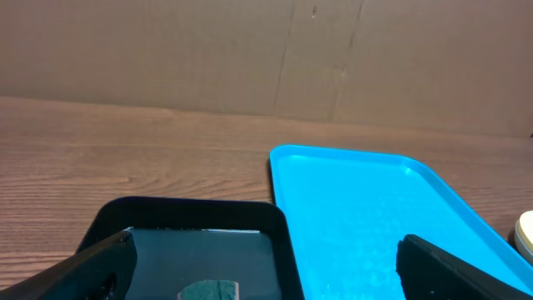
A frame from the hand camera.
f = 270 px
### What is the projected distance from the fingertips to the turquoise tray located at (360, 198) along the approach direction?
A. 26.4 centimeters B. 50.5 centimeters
A.

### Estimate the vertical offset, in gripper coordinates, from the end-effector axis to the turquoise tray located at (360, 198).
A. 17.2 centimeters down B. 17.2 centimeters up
A.

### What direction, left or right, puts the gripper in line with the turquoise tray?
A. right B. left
A.

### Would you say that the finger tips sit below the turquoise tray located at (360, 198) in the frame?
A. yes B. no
A.

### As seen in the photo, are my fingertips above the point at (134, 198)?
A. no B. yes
A.

